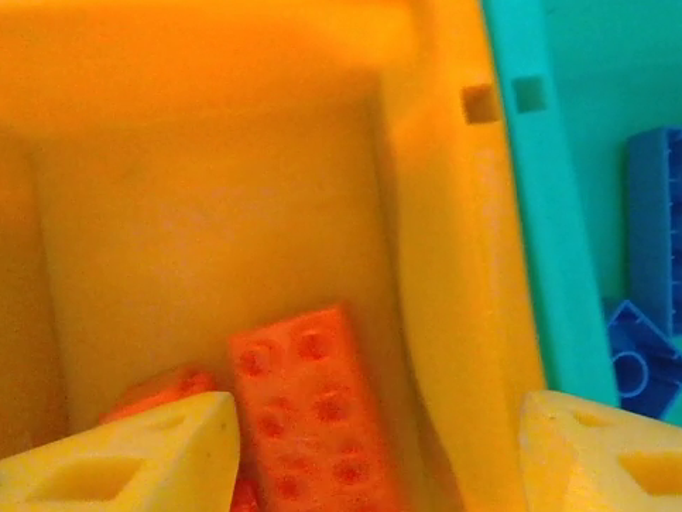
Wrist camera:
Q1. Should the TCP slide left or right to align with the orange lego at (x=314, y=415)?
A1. left

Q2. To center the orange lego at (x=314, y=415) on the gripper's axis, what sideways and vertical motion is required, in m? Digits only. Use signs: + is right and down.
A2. -0.016, 0.040

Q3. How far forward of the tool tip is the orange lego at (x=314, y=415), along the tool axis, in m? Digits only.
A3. 0.039

